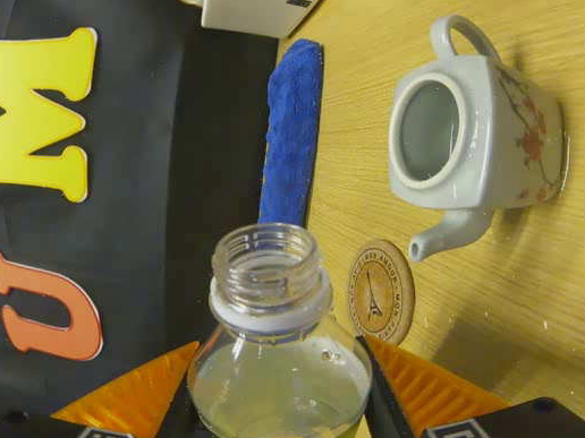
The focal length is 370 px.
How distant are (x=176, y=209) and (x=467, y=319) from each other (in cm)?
51.9

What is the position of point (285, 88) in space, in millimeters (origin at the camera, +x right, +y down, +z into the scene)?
(-8, -192, 443)

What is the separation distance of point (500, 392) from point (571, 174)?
0.419 ft

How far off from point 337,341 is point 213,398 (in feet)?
0.14

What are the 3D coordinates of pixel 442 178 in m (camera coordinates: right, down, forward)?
(0.051, -0.015, 0.114)

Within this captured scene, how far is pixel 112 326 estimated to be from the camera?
645 millimetres

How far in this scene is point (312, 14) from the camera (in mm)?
412

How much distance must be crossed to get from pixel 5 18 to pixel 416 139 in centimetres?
73.0

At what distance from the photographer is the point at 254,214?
63.9 centimetres

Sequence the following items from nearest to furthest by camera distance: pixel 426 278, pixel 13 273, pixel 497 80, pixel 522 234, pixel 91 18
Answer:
pixel 497 80 → pixel 522 234 → pixel 426 278 → pixel 91 18 → pixel 13 273

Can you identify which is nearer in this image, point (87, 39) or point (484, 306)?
point (484, 306)

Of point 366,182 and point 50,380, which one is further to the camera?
point 50,380

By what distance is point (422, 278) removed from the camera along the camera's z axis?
22.7 centimetres

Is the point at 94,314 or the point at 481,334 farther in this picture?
the point at 94,314

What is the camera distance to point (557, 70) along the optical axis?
122 mm

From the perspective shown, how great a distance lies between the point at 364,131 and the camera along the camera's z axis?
0.977 ft

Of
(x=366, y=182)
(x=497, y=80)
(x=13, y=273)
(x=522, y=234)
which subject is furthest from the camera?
(x=13, y=273)

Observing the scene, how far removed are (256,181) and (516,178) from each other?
0.54 m

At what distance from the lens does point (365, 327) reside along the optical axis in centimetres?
27.9

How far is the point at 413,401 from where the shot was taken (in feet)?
0.29

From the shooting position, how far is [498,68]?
0.10 metres

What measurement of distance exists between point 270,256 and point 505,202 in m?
0.08

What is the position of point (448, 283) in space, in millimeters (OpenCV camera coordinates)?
(95, 46, 203)
